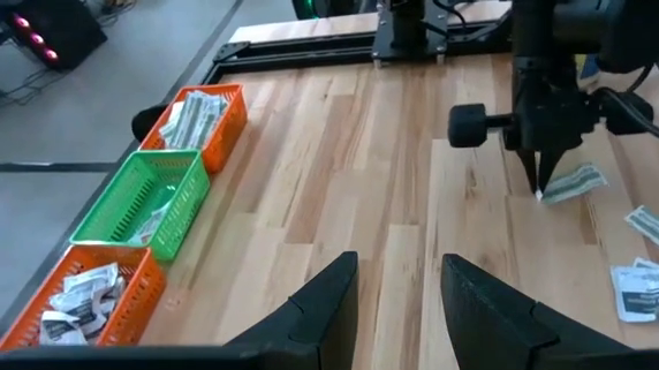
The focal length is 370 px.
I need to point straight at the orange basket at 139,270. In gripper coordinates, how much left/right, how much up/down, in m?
left: 0.256; down: 0.138
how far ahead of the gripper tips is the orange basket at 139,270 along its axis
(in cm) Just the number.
25.0
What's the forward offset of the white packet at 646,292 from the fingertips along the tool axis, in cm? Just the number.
19.8
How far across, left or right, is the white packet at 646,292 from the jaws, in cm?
right: 24.3
